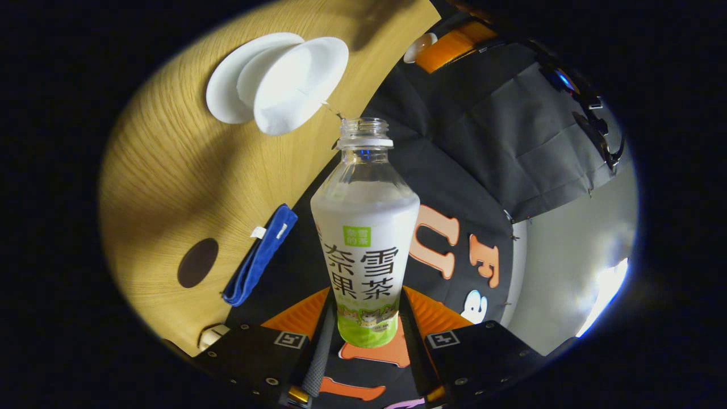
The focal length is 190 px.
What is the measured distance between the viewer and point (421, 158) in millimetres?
718

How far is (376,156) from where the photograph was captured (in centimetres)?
8.7

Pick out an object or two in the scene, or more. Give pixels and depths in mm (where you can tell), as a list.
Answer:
- teacup (295, 79)
- dark round coaster (198, 262)
- blue cloth (260, 257)
- bottle (365, 227): 77 mm

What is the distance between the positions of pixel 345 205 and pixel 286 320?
88 millimetres

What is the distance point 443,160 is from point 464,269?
0.57m

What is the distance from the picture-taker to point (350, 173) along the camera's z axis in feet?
0.28

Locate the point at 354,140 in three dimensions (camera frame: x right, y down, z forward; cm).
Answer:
(-0.5, -3.8, 8.3)

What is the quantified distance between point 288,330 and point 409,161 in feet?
2.42

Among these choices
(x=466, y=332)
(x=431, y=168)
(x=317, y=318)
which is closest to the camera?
(x=466, y=332)

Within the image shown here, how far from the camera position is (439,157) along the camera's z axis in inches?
28.75

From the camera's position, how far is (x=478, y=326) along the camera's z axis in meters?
0.06

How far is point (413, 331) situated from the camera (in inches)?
3.01

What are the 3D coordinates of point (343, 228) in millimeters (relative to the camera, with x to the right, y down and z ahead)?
(-9, 10, 79)

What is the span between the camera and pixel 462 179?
750 mm

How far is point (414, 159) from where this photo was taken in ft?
2.34

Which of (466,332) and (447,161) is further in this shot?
(447,161)

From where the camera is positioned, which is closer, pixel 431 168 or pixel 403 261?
pixel 403 261

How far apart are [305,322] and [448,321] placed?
84mm
